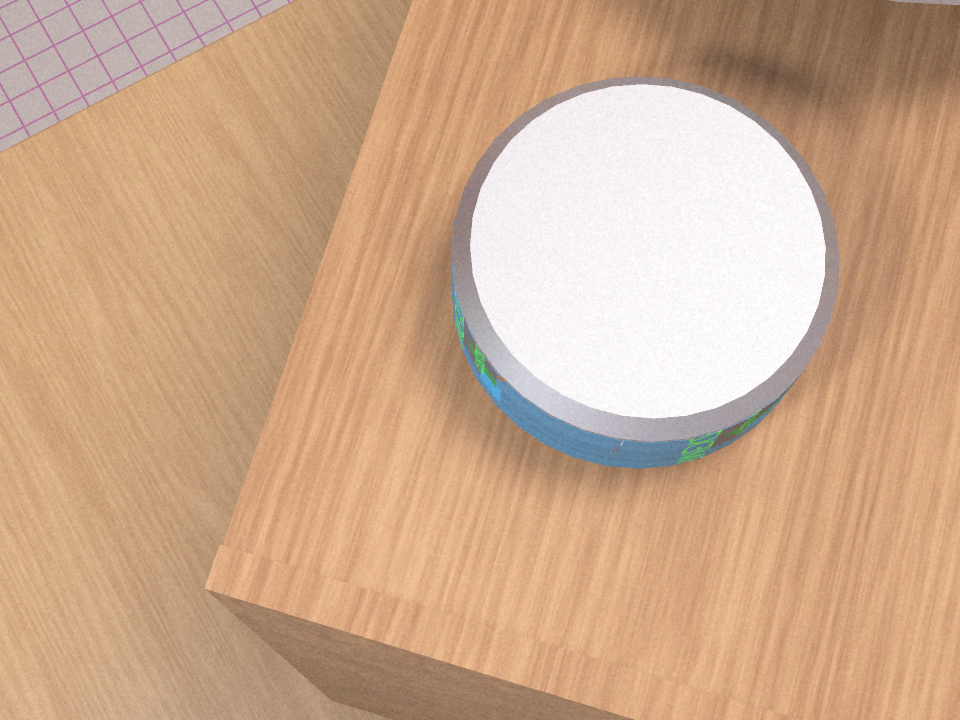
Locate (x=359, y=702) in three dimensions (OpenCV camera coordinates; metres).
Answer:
(-0.049, 0.141, 0.627)

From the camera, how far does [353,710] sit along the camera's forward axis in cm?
68.5

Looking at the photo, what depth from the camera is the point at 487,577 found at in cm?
34.5

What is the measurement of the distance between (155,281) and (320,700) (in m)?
0.22

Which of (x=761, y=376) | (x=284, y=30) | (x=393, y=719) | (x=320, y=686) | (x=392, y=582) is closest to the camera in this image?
(x=761, y=376)

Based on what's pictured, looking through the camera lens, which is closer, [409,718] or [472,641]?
[472,641]

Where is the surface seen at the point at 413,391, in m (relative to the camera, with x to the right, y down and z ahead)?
(-0.016, 0.007, 0.357)

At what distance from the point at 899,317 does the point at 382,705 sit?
30.7 centimetres

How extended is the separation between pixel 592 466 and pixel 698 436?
3.6cm

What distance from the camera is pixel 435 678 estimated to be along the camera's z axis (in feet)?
1.28

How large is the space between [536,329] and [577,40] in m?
0.10

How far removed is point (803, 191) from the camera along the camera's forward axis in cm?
33.4

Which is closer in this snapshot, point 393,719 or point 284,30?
point 393,719

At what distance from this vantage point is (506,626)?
13.45 inches

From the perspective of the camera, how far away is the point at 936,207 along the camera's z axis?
372 mm

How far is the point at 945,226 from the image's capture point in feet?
1.22

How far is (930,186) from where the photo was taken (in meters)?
0.37
